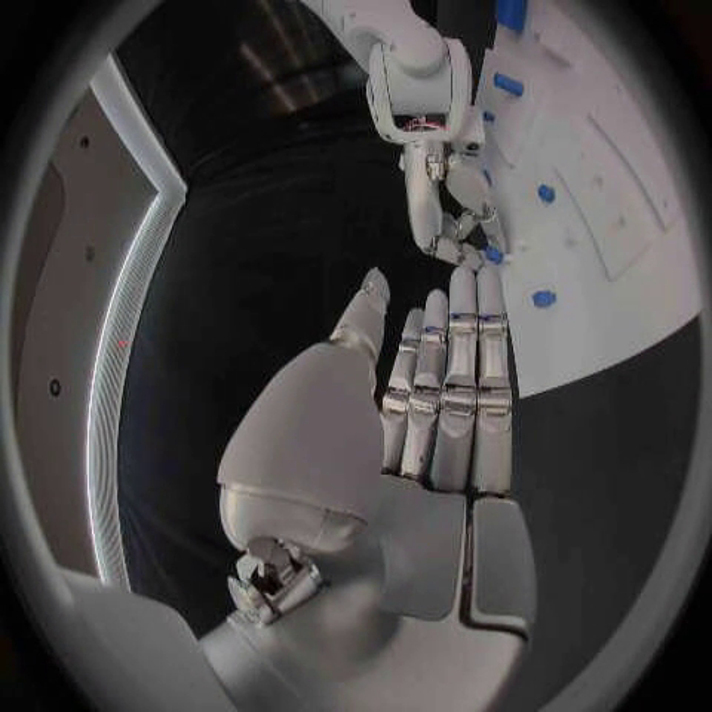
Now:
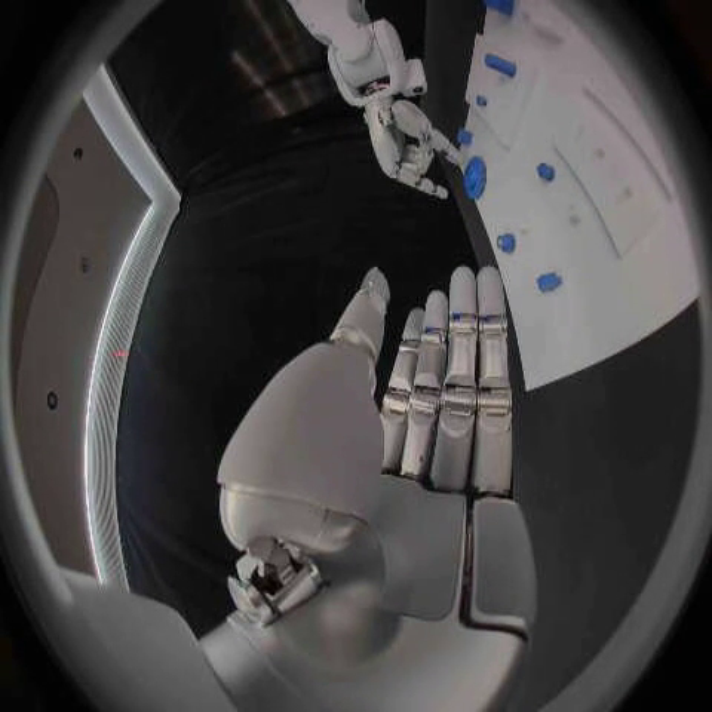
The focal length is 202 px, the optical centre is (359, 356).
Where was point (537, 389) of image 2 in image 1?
[532, 396]
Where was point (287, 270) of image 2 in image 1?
[291, 267]
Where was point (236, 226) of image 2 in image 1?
[242, 220]
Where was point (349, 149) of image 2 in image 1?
[356, 147]
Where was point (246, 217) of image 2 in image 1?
[252, 211]
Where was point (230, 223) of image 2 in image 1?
[236, 217]
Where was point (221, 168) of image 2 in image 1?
[227, 161]
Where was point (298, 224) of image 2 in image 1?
[304, 221]
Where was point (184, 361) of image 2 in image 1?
[188, 352]
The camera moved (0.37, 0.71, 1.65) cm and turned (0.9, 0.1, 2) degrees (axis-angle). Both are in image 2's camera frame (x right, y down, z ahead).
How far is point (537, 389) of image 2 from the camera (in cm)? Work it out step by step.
Same point in image 1: (532, 396)
Lens distortion: too large to triangulate
Depth by eye ≈ 18.4 cm
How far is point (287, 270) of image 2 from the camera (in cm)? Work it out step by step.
Same point in image 1: (291, 267)
Lens distortion: too large to triangulate
Depth by eye ≈ 75.5 cm
